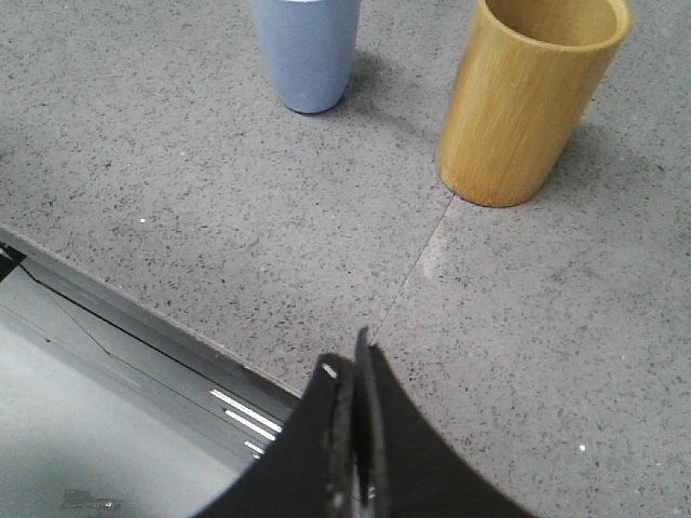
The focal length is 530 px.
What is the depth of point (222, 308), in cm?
32.9
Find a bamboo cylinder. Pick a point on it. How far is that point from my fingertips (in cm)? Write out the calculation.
Where the fingertips would meet: at (355, 392), depth ≈ 11.7 cm
Bamboo cylinder: at (538, 56), depth ≈ 27.0 cm
Ahead = object depth - fingertip depth = 27.0 - 11.7 = 15.3 cm
Right of the fingertips ≈ 9.6 cm
Down from the fingertips ≈ -12.8 cm
Total distance = √(ahead² + right² + down²) = √(15.3² + 9.6² + (-12.8)²) = 22.1 cm
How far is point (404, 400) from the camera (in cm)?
9.0
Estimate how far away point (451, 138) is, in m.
0.356
